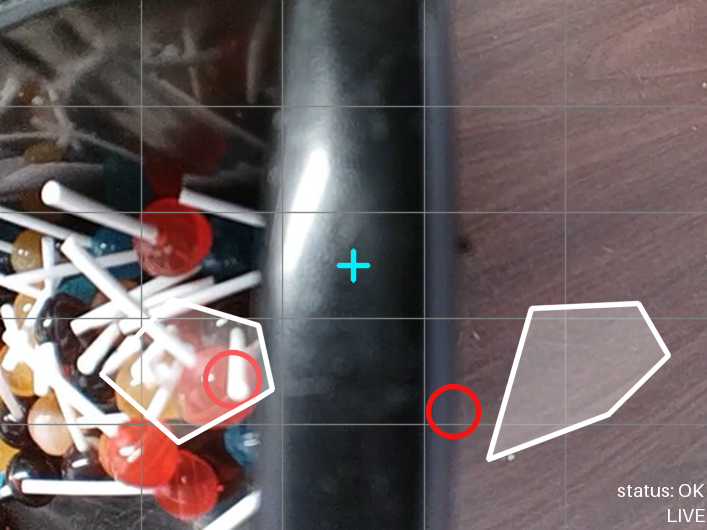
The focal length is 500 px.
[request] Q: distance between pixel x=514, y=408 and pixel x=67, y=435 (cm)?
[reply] 16.8
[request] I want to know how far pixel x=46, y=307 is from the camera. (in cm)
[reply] 14.2
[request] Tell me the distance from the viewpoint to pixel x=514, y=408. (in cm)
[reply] 19.4
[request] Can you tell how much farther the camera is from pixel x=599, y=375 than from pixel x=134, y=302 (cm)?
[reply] 5.8
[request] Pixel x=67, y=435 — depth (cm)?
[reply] 14.1
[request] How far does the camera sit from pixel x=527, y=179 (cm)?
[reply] 19.3
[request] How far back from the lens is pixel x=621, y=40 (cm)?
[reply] 19.3
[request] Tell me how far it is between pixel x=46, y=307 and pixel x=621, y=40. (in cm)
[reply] 25.7
